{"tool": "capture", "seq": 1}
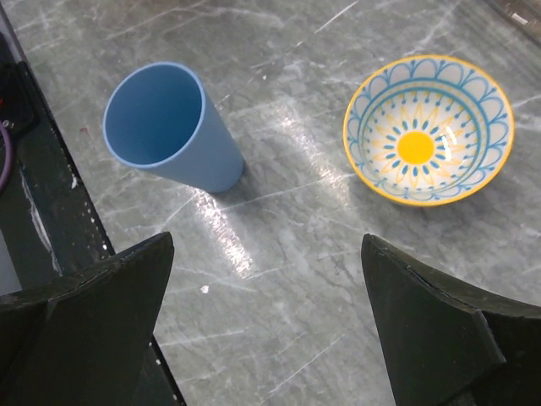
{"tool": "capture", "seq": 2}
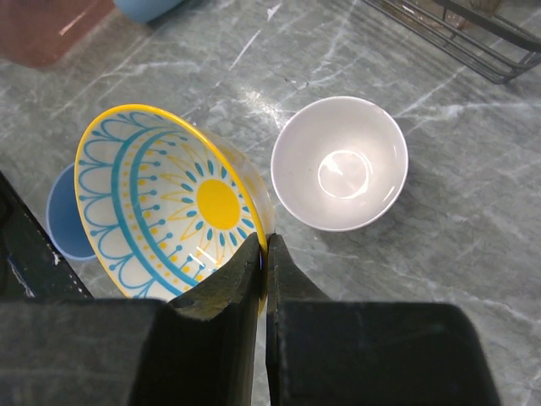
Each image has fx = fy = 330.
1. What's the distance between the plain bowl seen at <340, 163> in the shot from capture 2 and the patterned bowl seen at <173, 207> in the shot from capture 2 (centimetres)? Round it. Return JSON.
{"estimate_cm": 18}
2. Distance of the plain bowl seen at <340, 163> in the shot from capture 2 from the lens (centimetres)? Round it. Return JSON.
{"estimate_cm": 32}
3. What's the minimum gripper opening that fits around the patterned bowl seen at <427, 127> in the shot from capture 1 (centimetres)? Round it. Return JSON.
{"estimate_cm": 12}
